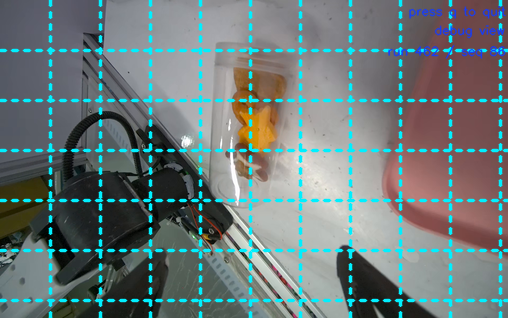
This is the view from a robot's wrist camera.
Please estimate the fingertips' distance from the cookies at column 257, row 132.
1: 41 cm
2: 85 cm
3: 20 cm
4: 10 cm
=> 4: 10 cm
